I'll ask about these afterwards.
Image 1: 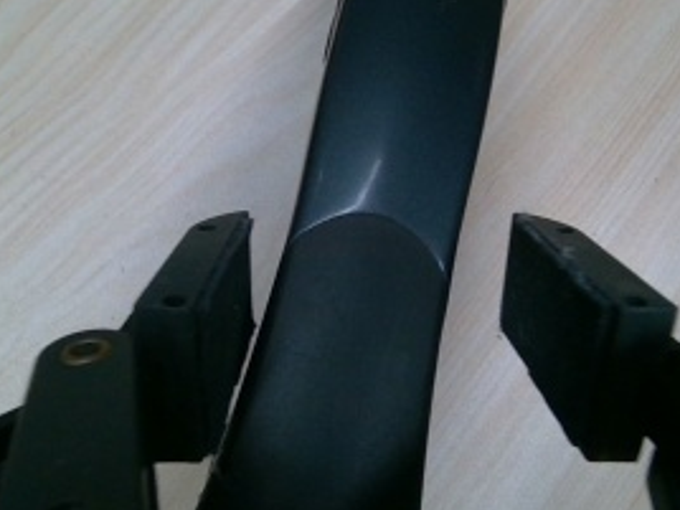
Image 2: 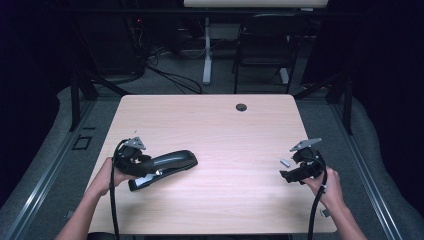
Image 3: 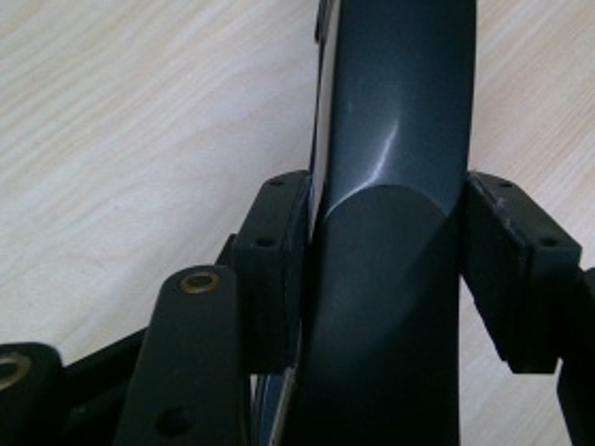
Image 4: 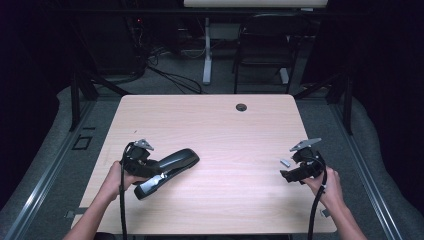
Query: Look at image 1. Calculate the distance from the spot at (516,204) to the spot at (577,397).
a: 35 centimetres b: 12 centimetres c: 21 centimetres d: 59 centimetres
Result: b: 12 centimetres
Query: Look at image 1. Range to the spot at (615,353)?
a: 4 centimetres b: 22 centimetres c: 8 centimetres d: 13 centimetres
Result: c: 8 centimetres
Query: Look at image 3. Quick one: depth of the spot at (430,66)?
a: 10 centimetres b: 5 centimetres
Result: a: 10 centimetres
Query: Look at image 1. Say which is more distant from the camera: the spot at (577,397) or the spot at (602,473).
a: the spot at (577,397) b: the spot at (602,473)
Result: b: the spot at (602,473)
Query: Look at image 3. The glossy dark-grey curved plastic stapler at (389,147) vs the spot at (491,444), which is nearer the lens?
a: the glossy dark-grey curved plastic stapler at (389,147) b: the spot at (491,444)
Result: a: the glossy dark-grey curved plastic stapler at (389,147)
